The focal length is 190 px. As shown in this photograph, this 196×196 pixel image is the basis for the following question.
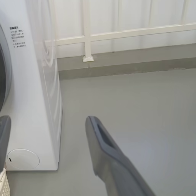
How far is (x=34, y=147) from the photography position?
0.521 meters

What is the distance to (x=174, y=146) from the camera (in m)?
0.709

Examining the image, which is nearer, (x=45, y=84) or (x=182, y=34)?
(x=45, y=84)

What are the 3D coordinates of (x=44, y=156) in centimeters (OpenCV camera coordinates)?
(-15.3, 17.4, 54.5)

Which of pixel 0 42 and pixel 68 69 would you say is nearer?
pixel 0 42

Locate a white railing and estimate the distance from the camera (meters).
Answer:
(161, 25), 1.111 meters

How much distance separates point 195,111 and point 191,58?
357 mm

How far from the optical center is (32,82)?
0.417 meters

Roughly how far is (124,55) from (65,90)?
40.3 cm

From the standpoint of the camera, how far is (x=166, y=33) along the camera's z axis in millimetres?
1158

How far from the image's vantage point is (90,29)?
97.7 centimetres

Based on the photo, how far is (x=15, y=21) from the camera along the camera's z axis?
34.4 centimetres

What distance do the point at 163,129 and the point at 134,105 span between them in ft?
0.594

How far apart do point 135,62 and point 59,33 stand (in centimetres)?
42.5

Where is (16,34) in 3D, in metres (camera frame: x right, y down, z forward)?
(-0.161, -0.131, 0.358)

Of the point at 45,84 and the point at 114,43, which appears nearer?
the point at 45,84

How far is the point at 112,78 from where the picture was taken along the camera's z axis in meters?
1.130

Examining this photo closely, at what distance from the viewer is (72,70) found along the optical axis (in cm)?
100.3
